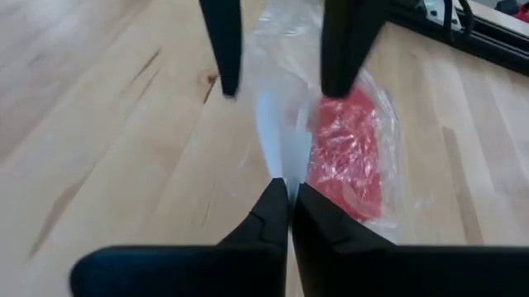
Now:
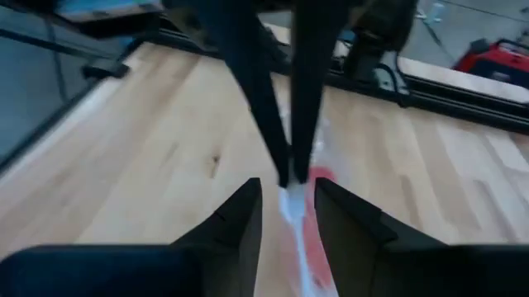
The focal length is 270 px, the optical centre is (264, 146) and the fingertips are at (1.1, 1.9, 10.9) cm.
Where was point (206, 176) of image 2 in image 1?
[197, 100]
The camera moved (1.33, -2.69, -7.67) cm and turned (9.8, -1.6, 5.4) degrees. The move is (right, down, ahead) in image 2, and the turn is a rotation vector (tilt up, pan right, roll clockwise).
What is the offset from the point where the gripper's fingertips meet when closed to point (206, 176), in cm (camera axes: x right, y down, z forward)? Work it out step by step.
Match in image 1: (197, 100)
Lens distortion: small
Without the rotation = (197, 100) rotated by (-9.8, 1.6, -5.4) degrees = (204, 153)
Shift in y = 153 - 176 = -23 px
Pixels from centre = 153 - 146 = 7 px
Depth = (focal length * move down - pixels from centre * move ahead) / shift = (270 * (-2.69) - 7 * (-7.67)) / (-23) = (-726.3 - (-53.69)) / (-23) = -672.61 / (-23) = 29.2 cm
Right of the camera = (x - centre x) * depth / focal length = (206 - 264) * 29.2 / 270 = -6.3 cm
Down from the camera = (y - centre y) * depth / focal length = (176 - 146) * 29.2 / 270 = 3.2 cm
Offset = (right, down, depth) - fingertips = (-6.3, 3.2, 29.2) - (1.1, 1.9, 10.9) = (-7.4, 1.3, 18.3) cm
If I closed now, would that point be between the fingertips? no
